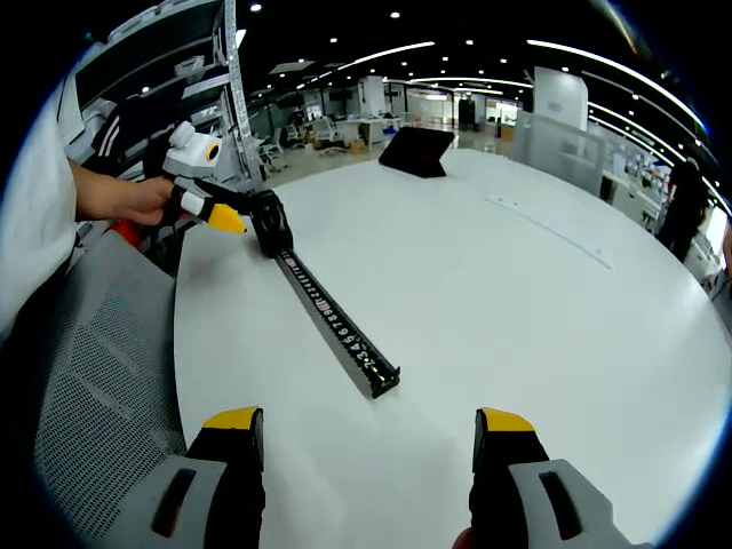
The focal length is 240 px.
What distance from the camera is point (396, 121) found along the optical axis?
161.24 inches

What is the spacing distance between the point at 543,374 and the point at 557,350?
36 millimetres

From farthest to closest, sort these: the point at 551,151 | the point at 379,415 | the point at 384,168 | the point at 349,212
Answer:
the point at 551,151 > the point at 384,168 > the point at 349,212 > the point at 379,415

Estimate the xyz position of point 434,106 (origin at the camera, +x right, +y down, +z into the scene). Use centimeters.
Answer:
(152.8, -431.9, 433.4)

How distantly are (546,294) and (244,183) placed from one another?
1153 millimetres

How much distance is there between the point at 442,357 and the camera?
191 millimetres

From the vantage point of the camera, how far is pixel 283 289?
267 millimetres

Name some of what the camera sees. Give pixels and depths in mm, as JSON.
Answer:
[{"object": "blade", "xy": [336, 325], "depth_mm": 211}, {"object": "case", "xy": [271, 221], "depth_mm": 295}]

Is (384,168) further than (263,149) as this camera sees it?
No

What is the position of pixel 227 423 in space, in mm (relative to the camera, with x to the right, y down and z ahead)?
(-60, 57, 79)

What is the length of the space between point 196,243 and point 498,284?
53.7 centimetres

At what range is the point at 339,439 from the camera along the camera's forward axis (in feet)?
0.481

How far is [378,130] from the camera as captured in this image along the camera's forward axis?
3914mm

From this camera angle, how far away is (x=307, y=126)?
13.802 ft

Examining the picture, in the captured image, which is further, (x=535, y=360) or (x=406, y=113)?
(x=406, y=113)

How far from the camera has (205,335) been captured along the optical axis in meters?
0.223

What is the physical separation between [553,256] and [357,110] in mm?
6047

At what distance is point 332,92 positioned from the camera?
4283 millimetres
